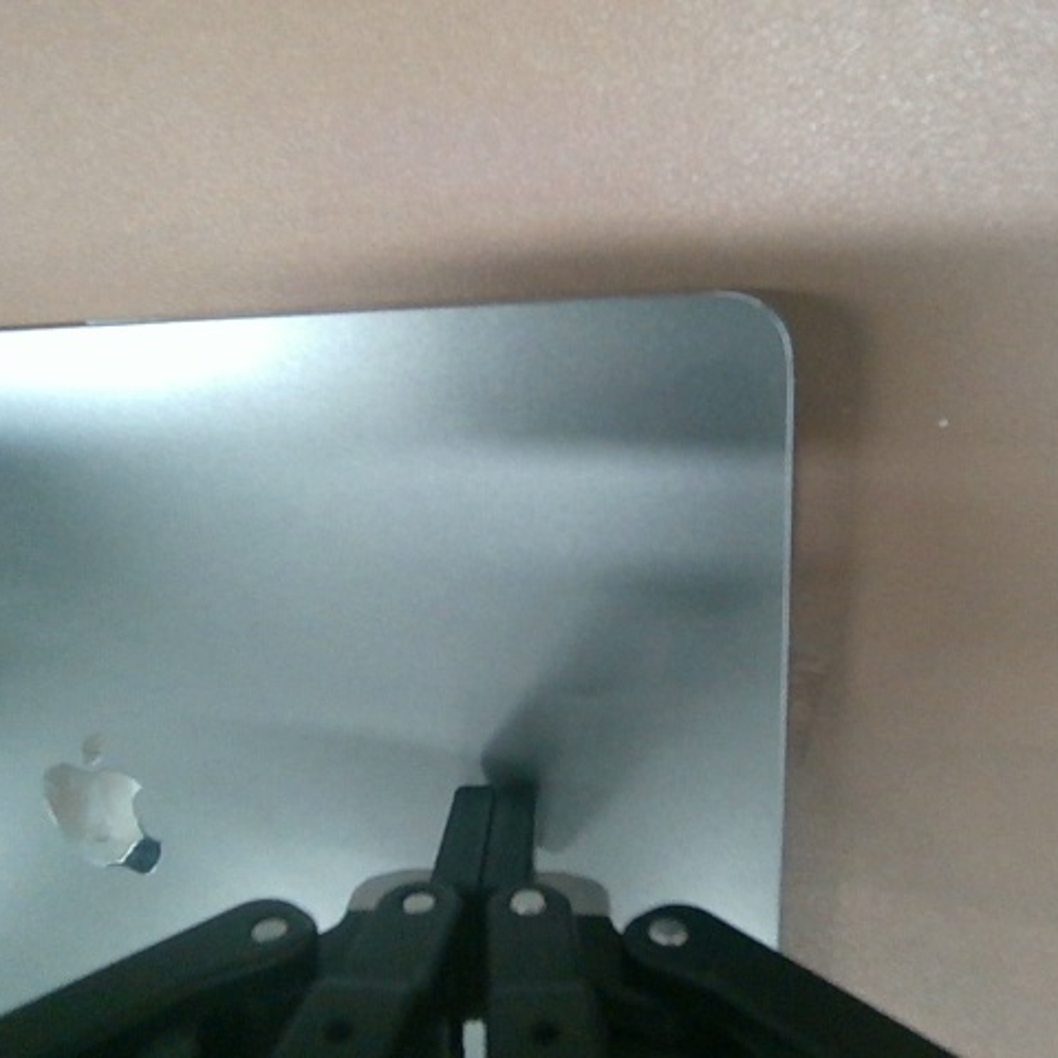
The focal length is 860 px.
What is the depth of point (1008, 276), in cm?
11.9
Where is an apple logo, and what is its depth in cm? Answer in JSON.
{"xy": [89, 799], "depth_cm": 19.8}
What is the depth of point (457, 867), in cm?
12.9
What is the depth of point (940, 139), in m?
0.116
